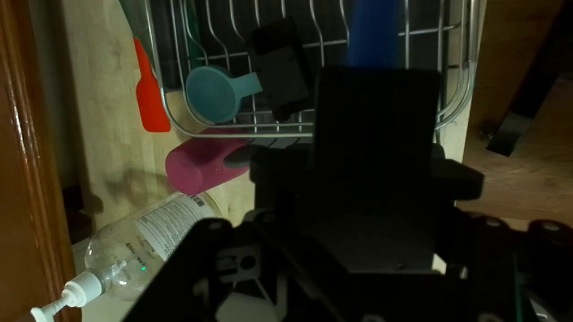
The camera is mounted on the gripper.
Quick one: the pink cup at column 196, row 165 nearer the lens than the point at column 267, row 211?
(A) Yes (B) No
(B)
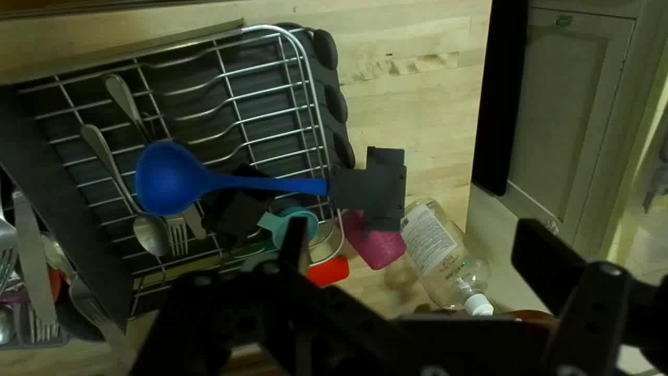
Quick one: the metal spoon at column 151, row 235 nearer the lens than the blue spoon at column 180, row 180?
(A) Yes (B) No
(B)
